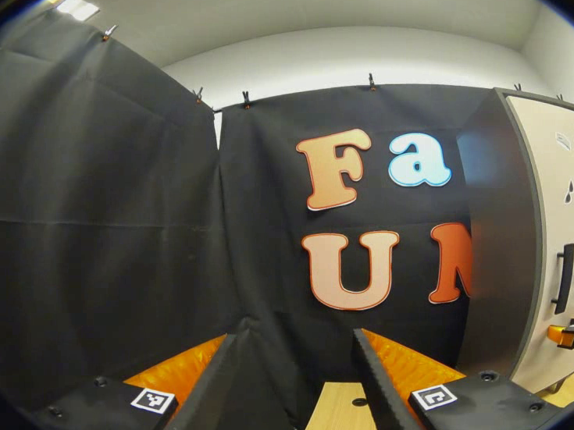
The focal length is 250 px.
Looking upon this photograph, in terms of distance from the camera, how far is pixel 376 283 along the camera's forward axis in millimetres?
833

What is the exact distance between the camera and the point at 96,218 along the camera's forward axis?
53.5cm

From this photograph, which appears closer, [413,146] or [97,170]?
[97,170]

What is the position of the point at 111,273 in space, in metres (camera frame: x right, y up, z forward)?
(-0.486, -0.178, 0.548)

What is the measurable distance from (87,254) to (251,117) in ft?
3.10

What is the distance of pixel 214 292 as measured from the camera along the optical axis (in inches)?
36.96

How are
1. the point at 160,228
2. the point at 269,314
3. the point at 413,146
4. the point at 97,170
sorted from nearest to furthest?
the point at 97,170 → the point at 160,228 → the point at 413,146 → the point at 269,314

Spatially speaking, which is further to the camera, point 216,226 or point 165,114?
point 216,226

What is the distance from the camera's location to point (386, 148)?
0.90 meters

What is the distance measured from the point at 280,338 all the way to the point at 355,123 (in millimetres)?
1084

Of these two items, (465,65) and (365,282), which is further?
(465,65)

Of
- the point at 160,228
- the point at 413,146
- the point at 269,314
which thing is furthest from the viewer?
the point at 269,314

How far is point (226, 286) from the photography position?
0.97 m

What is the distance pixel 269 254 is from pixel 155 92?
882 mm

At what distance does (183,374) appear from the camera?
91 millimetres

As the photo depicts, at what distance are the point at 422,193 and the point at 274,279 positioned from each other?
2.274 ft

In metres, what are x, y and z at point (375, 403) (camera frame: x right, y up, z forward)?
(0.041, -0.099, 0.079)

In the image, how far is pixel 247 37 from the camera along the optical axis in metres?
1.62

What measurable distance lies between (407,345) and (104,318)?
1016 mm

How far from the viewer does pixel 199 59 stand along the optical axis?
1556 millimetres

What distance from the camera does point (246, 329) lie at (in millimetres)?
955

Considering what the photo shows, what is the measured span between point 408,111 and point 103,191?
3.802ft

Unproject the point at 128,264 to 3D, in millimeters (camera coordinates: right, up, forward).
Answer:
(-463, -158, 611)
